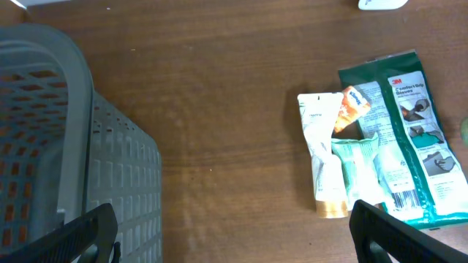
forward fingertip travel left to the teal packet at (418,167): 10 in
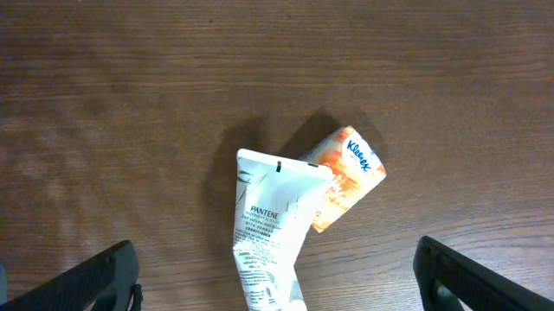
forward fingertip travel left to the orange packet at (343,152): 5 in
